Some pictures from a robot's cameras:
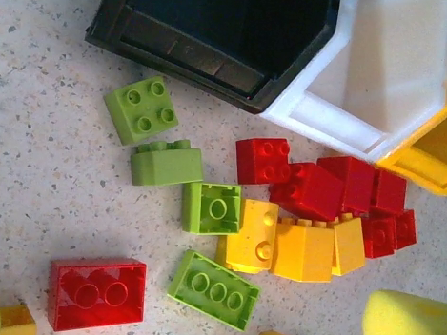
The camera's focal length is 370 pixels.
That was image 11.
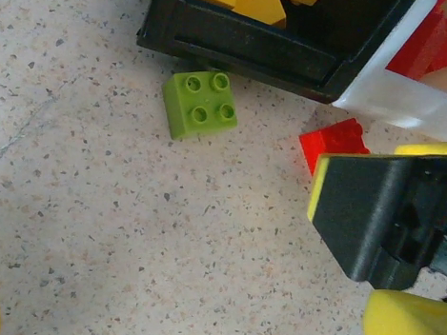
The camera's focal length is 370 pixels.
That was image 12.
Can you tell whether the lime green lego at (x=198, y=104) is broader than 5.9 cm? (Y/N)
N

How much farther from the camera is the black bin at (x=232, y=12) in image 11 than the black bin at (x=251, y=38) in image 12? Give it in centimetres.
7.9 cm

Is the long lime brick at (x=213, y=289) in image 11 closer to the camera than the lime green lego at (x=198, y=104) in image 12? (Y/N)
N

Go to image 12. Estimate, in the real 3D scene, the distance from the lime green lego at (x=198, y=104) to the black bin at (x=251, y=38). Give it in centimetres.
about 4.1 cm

